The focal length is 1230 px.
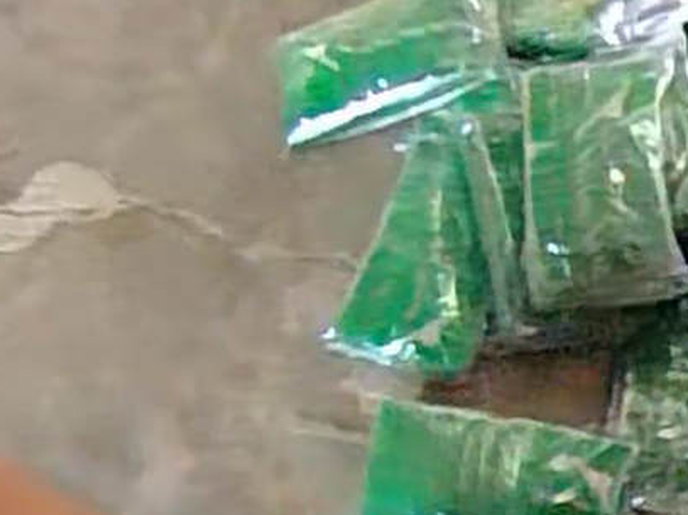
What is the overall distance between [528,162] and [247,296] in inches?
13.74

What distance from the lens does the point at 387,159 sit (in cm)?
139.8

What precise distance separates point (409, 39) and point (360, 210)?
0.673ft

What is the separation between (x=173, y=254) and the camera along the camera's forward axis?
4.644ft

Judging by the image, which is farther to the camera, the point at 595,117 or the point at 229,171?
the point at 229,171

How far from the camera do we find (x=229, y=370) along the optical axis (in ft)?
4.505

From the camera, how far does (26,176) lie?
4.905ft

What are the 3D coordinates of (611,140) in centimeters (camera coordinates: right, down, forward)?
(26.9, -11.8, 122.3)

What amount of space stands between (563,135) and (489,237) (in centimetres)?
13.0

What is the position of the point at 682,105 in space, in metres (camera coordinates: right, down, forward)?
(0.358, -0.162, 1.277)

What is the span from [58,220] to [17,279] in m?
0.080

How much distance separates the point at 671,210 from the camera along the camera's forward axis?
3.891ft

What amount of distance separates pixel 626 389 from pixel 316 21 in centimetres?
60.5

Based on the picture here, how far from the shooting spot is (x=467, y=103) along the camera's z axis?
4.570 feet

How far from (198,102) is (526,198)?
0.447 m

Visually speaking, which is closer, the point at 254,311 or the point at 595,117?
the point at 595,117

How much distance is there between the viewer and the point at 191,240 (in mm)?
1410

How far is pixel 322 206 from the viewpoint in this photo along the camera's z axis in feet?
4.547

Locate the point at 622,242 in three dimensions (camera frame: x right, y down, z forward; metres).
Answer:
(0.277, -0.016, 1.199)

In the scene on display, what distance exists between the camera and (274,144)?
1426 mm

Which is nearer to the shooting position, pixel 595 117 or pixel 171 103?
pixel 595 117
